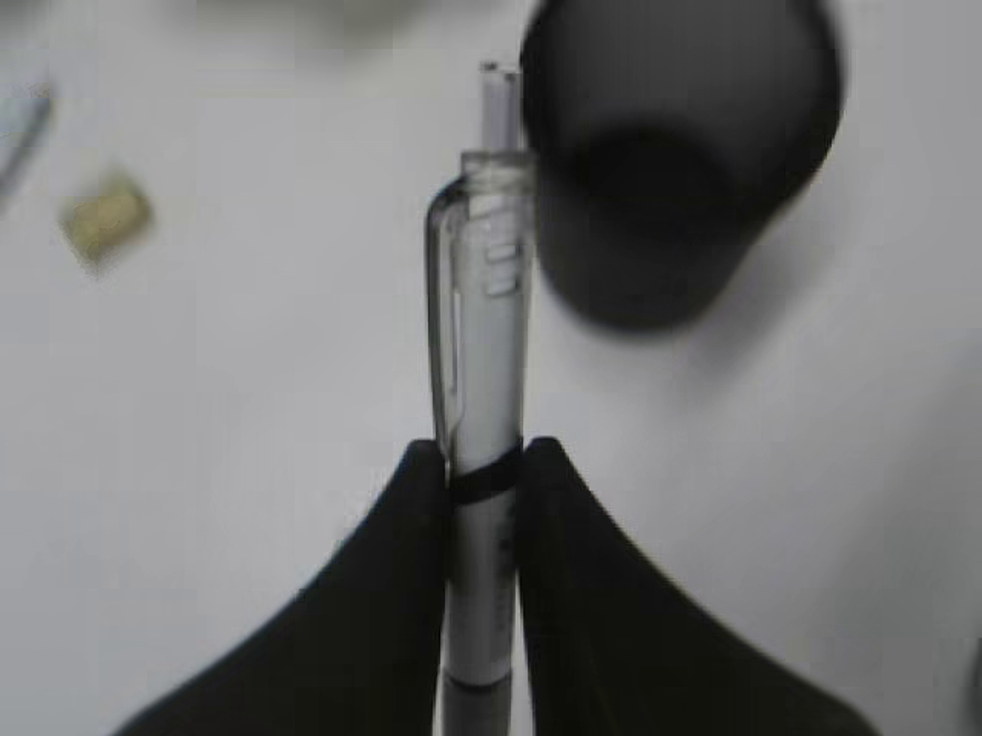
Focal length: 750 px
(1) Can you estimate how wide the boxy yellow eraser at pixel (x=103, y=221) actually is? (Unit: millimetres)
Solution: 22
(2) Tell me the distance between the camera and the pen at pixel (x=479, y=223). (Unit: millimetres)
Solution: 99
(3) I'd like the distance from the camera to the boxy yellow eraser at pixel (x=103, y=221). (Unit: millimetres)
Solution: 284
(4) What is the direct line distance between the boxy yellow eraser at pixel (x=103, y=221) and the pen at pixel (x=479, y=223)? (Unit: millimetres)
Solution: 236
